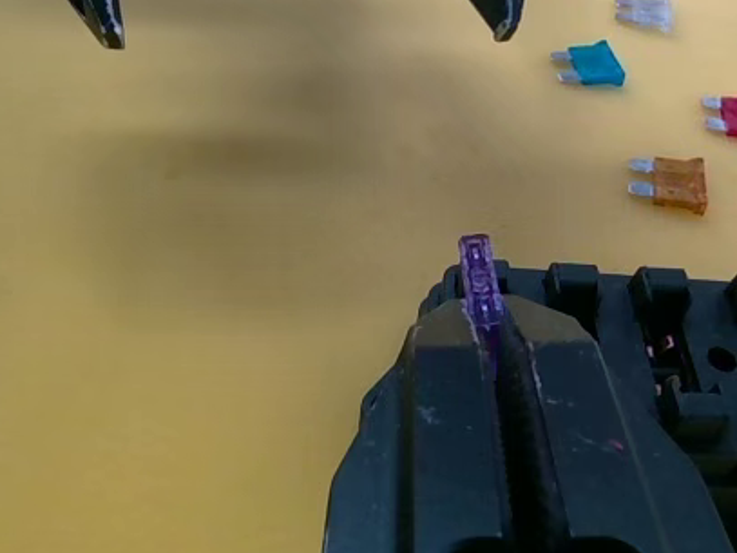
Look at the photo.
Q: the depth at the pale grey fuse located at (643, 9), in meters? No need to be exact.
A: 0.21 meters
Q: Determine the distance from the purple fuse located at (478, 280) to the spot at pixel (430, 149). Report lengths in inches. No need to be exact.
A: 3 inches
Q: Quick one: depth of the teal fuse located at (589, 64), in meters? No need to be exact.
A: 0.19 meters
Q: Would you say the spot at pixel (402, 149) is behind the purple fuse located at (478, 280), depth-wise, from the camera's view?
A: Yes
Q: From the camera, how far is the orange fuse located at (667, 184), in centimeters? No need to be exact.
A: 16 centimeters
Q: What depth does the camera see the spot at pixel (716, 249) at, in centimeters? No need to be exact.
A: 15 centimeters
